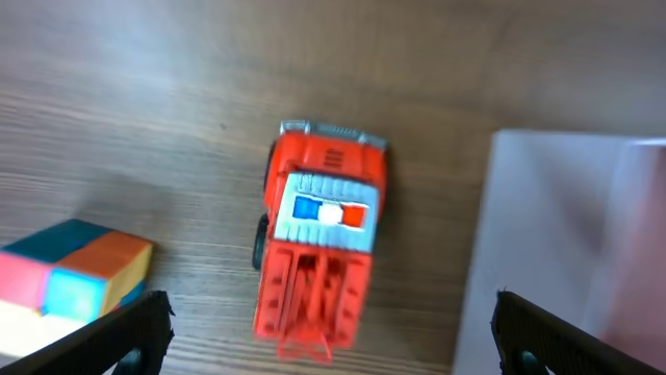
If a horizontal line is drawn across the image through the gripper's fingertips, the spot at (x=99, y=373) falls below it.
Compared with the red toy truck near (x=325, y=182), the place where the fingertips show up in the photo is lower.
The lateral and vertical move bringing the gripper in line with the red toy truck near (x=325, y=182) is 0.003 metres left and 0.012 metres up.
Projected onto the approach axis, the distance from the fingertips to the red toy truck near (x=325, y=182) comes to 0.058 metres.
